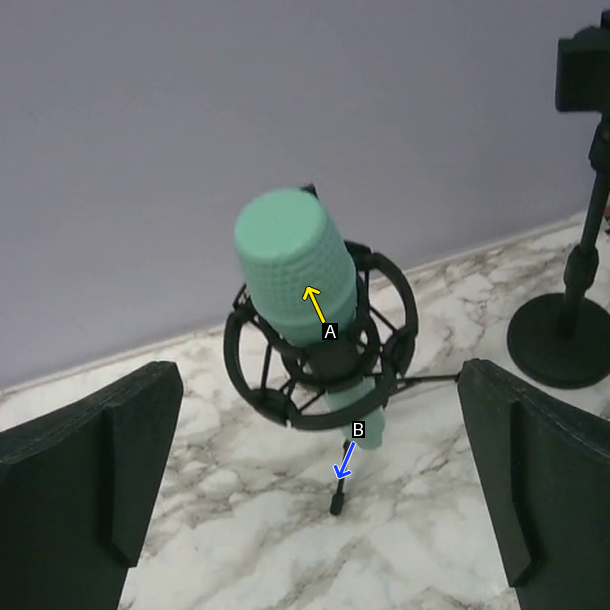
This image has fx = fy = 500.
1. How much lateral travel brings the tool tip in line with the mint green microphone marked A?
left by 5mm
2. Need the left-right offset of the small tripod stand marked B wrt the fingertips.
right by 8mm
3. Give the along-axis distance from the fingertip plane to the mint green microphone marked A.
approx. 45mm
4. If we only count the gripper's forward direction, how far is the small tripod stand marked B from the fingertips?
approx. 102mm
